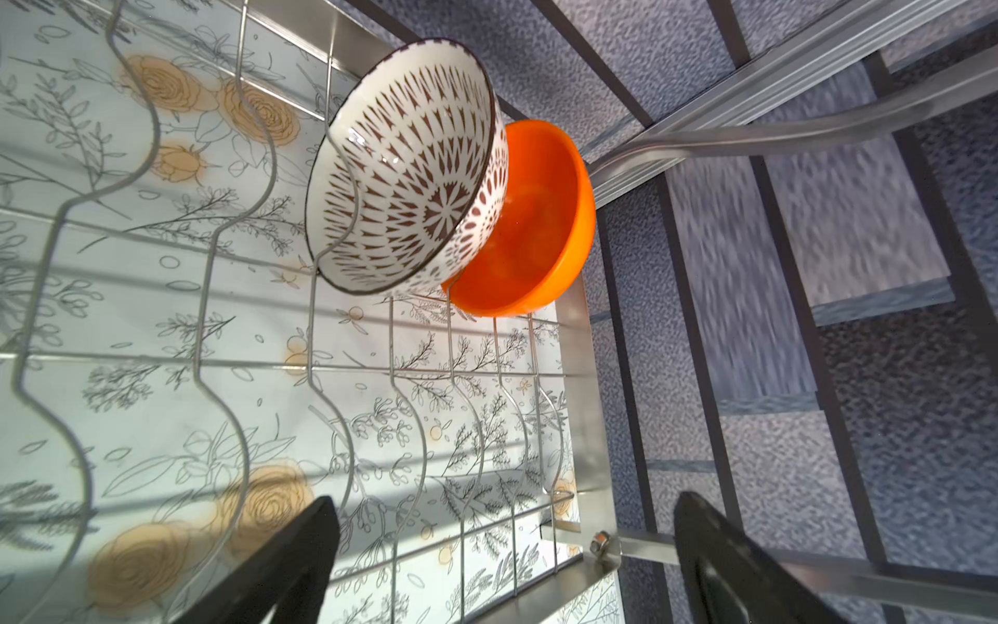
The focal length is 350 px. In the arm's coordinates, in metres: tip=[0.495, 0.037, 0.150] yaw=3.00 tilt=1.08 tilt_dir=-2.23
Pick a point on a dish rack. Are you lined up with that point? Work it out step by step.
Dish rack: at (216, 388)
Spot straight below the gripper: (334, 494)
Gap right in the picture: about -0.063 m
Gap up in the picture: about 0.043 m
Picture right, in the arm's axes = (cos(yaw), sin(yaw)) = (cos(3.00), sin(3.00)) = (-0.990, 0.141)
Picture up, in the arm's axes = (-sin(yaw), cos(yaw)) = (-0.141, -0.990)
Move = gap right * picture right + gap up * picture up = -0.063 * (-0.990, 0.141) + 0.043 * (-0.141, -0.990) = (0.056, -0.051) m
New position = tip + move = (0.495, 0.037) + (0.056, -0.051) = (0.551, -0.014) m
Distance to move = sqrt(0.056^2 + (-0.051)^2) = 0.076 m
Lined up (within 0.02 m)? 0.076 >= 0.02, so no
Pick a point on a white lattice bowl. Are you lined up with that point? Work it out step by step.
White lattice bowl: at (417, 128)
Spot straight below the gripper: (334, 494)
Gap right in the picture: about -0.015 m (as if seen from straight overhead; perspective puts the point's pixel right of the landing spot)
Gap up in the picture: about 0.177 m
Picture right, in the arm's axes = (cos(yaw), sin(yaw)) = (cos(3.00), sin(3.00)) = (-0.990, 0.141)
Picture up, in the arm's axes = (-sin(yaw), cos(yaw)) = (-0.141, -0.990)
Move = gap right * picture right + gap up * picture up = -0.015 * (-0.990, 0.141) + 0.177 * (-0.141, -0.990) = (-0.010, -0.177) m
New position = tip + move = (0.495, 0.037) + (-0.010, -0.177) = (0.485, -0.140) m
Distance to move = sqrt((-0.010)^2 + (-0.177)^2) = 0.177 m
Lined up (within 0.02 m)? 0.177 >= 0.02, so no
